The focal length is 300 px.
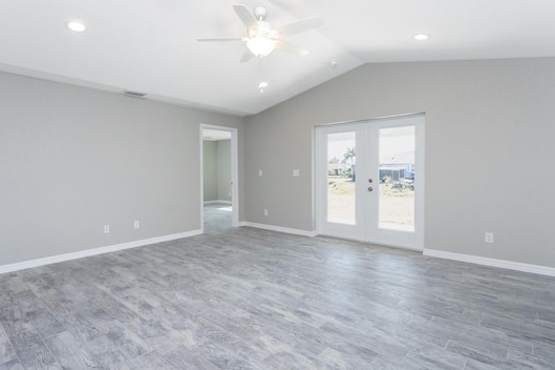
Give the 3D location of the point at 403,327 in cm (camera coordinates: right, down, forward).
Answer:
(102, 116, 252)

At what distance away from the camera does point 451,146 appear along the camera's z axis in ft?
13.9

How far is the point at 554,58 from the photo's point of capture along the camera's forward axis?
11.6 feet

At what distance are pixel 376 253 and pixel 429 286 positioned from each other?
1.24 metres

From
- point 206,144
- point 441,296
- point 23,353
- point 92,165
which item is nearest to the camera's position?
point 23,353

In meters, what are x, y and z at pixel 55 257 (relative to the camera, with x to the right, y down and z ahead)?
(-3.10, 1.00, 4.14)

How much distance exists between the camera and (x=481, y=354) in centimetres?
216

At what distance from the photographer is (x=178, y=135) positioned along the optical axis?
5.59 metres

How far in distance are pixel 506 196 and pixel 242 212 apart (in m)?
4.78

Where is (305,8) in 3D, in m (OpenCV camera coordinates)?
(0.28, -1.74, 2.94)

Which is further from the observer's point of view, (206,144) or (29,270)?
(206,144)

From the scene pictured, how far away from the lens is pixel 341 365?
2.04 m

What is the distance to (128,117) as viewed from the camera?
487 cm

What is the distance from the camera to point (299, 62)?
4487mm

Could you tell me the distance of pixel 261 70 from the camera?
4554 mm

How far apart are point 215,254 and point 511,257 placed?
3.96 meters

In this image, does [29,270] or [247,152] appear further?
[247,152]

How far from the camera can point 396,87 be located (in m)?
4.65

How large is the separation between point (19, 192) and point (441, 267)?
553 cm

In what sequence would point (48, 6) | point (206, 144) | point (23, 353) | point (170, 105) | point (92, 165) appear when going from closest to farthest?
point (23, 353) → point (48, 6) → point (92, 165) → point (170, 105) → point (206, 144)

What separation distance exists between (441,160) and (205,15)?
3608 mm

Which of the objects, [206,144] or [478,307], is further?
[206,144]

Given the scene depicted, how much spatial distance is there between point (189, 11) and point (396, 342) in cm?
345
